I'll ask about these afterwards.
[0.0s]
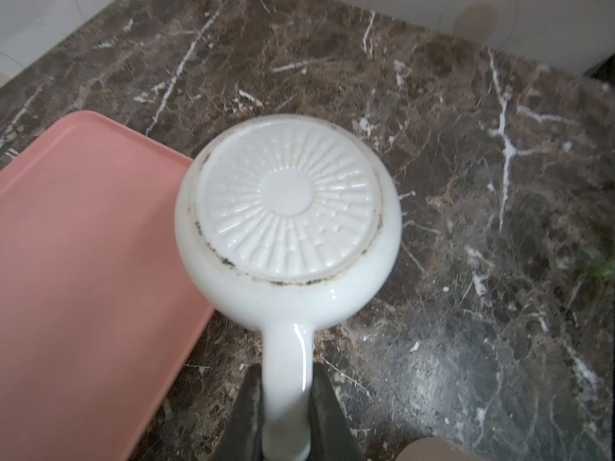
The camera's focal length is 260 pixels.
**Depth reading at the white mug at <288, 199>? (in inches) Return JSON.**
{"value_in": 3.9}

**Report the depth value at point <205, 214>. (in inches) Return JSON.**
{"value_in": 3.5}

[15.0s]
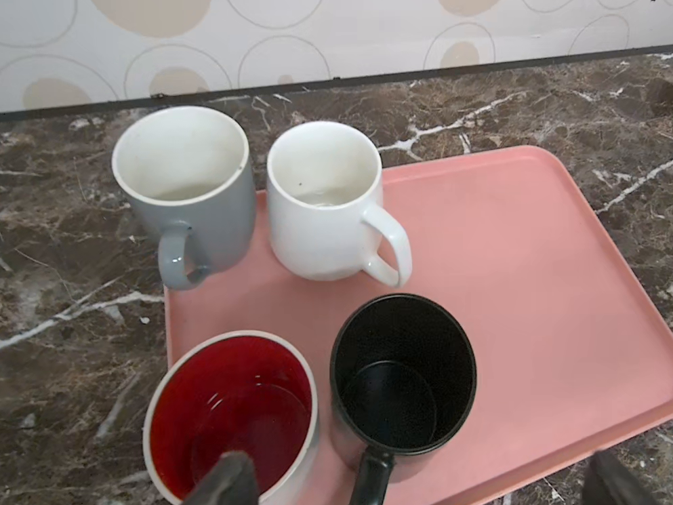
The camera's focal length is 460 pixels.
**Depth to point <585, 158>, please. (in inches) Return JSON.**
{"value_in": 18.0}

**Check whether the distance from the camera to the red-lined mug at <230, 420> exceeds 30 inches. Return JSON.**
{"value": false}

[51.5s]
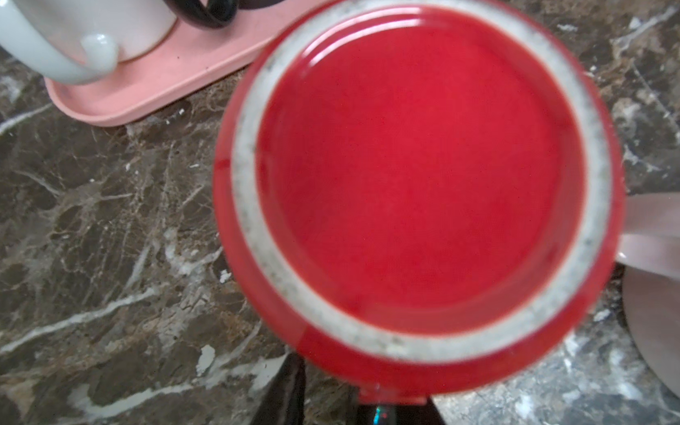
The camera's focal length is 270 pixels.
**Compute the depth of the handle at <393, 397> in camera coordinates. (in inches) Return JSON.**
{"value_in": 1.8}

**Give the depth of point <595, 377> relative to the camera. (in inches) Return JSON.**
{"value_in": 4.5}

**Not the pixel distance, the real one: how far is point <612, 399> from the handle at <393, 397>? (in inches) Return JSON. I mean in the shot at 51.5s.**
{"value_in": 5.2}

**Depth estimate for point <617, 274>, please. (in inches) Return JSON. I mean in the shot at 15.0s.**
{"value_in": 14.9}

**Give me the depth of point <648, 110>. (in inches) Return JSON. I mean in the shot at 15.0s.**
{"value_in": 19.7}

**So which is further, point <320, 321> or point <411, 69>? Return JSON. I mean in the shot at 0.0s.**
{"value": "point <411, 69>"}

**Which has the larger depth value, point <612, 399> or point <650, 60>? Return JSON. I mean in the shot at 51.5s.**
{"value": "point <650, 60>"}

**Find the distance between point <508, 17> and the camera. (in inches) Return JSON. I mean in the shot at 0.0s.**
{"value_in": 15.8}

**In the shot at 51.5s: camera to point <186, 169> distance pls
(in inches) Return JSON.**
{"value_in": 5.8}

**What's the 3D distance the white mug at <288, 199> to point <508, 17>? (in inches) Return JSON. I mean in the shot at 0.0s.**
{"value_in": 20.0}

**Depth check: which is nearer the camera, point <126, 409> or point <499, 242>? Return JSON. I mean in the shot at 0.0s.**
{"value": "point <126, 409>"}

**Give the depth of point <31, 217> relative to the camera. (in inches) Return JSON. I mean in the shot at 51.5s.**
{"value_in": 5.9}

